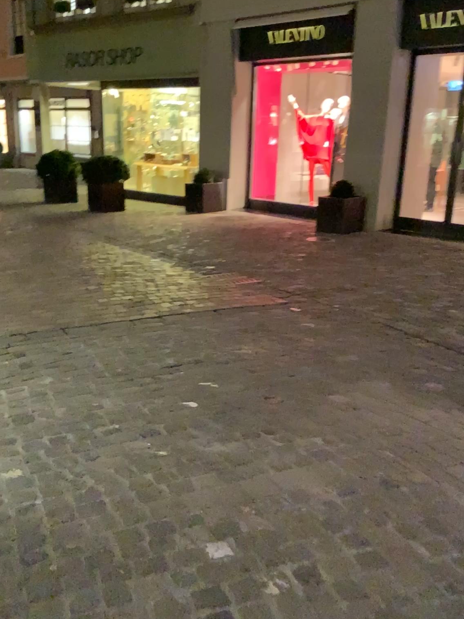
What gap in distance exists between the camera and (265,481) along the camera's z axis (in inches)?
97.3

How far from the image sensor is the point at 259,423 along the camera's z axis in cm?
299

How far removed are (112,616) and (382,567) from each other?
82 cm

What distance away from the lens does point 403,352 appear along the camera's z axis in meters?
4.14

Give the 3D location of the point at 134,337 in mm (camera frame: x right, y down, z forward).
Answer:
(-635, 184, 4192)

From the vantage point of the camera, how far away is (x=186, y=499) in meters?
2.34

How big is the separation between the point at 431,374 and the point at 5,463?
2.40m

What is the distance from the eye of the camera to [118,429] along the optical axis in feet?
9.48

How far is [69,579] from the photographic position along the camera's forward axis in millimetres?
1911

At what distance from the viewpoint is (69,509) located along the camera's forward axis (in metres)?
2.27

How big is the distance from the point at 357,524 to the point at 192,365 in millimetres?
1714

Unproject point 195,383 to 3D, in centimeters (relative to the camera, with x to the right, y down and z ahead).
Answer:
(-20, 40, 345)

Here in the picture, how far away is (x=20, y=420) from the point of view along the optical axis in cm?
297

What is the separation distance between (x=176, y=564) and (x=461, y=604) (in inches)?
33.1

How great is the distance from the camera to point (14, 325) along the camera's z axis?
4395mm

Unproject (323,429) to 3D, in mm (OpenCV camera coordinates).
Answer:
(419, 548, 2949)
